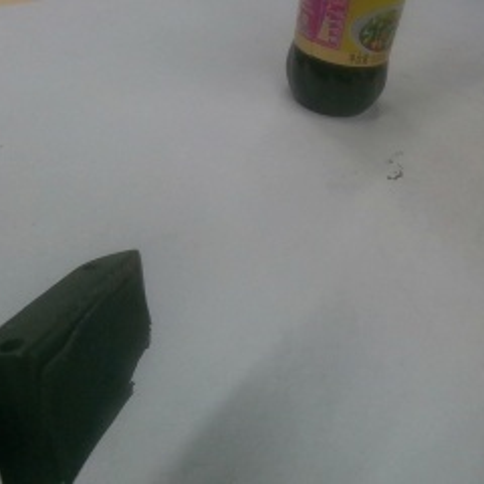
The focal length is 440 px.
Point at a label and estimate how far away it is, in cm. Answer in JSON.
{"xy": [343, 27], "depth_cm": 23.7}
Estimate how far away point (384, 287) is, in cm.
19.2
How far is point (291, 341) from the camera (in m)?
0.17
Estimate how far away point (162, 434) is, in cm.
13.7
